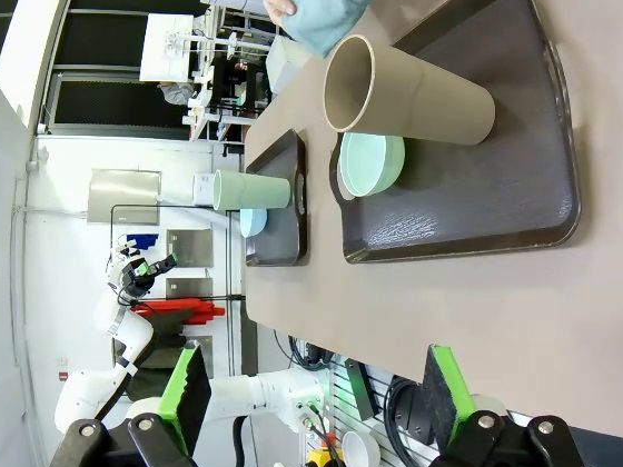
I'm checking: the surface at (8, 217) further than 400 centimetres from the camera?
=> nope
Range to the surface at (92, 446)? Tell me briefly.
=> Approximately 8.0 centimetres.
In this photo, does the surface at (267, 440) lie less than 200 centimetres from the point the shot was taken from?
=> nope
